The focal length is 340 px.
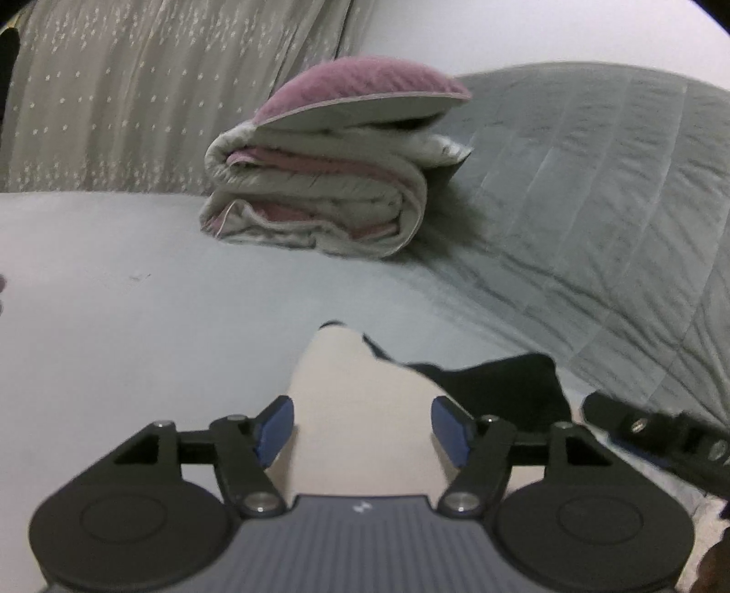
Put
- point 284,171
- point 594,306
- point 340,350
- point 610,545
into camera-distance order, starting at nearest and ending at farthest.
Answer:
point 610,545 < point 340,350 < point 594,306 < point 284,171

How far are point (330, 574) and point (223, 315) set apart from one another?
0.356m

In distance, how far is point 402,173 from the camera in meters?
0.667

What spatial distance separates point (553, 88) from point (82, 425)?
0.934m

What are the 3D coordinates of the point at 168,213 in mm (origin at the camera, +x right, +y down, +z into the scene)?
(-475, -268, 714)

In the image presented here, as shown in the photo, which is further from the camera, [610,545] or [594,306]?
[594,306]

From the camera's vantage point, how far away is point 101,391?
0.205 meters

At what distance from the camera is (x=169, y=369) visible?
256mm

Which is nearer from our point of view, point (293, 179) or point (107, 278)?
point (107, 278)

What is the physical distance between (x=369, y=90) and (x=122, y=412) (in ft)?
1.883

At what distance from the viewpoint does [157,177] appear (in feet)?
4.831

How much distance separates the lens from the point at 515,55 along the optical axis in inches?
27.82

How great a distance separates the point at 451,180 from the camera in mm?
756

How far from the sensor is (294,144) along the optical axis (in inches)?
22.50

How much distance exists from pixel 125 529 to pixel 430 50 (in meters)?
1.600

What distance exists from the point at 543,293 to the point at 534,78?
551 millimetres

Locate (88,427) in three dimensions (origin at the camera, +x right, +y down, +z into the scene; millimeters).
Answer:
(-188, 72, 172)

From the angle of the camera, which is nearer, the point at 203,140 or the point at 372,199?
the point at 372,199

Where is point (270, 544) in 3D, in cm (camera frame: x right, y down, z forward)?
(-1.6, 3.8, 4.8)

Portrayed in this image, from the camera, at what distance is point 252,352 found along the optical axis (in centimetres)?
31.4

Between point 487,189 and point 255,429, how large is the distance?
0.715m

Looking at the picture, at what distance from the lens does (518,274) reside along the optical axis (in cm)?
56.5

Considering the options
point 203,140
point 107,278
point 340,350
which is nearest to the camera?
point 340,350
